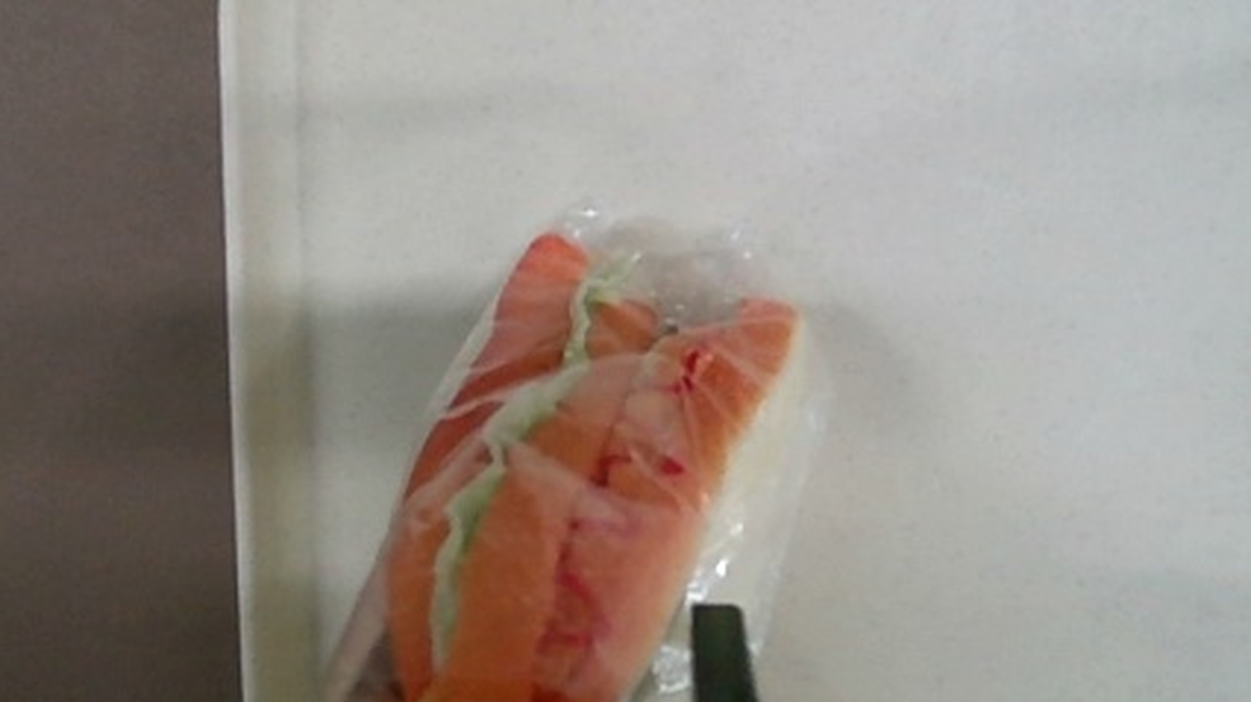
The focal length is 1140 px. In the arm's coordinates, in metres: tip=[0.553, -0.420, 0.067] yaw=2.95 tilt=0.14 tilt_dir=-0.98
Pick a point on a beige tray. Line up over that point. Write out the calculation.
Beige tray: pixel (1179, 165)
Where the gripper would land: (572, 662)
Error right in the picture ≈ 0.104 m
Error up in the picture ≈ 0.072 m
Picture right, in the arm's axes = (cos(yaw), sin(yaw)) = (cos(2.95), sin(2.95)) = (-0.982, 0.190)
Picture up, in the arm's axes = (-sin(yaw), cos(yaw)) = (-0.190, -0.982)
Move = error right * picture right + error up * picture up = 0.104 * (-0.982, 0.190) + 0.072 * (-0.190, -0.982) = (-0.116, -0.051) m
Goal = tip + move = (0.553, -0.420) + (-0.116, -0.051) = (0.437, -0.471) m
Length of the move = sqrt((-0.116)^2 + (-0.051)^2) = 0.127 m
Already lined up (within 0.02 m)? 0.127 >= 0.02, so no
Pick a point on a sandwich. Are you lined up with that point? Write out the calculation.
Sandwich: pixel (577, 518)
Where the gripper would land: (572, 662)
Error right in the picture ≈ 0.002 m
Error up in the picture ≈ 0.024 m
Picture right, in the arm's axes = (cos(yaw), sin(yaw)) = (cos(2.95), sin(2.95)) = (-0.982, 0.190)
Picture up, in the arm's axes = (-sin(yaw), cos(yaw)) = (-0.190, -0.982)
Move = error right * picture right + error up * picture up = 0.002 * (-0.982, 0.190) + 0.024 * (-0.190, -0.982) = (-0.007, -0.023) m
Goal = tip + move = (0.553, -0.420) + (-0.007, -0.023) = (0.546, -0.443) m
Length of the move = sqrt((-0.007)^2 + (-0.023)^2) = 0.024 m
Lined up (within 0.02 m)? 0.024 >= 0.02, so no
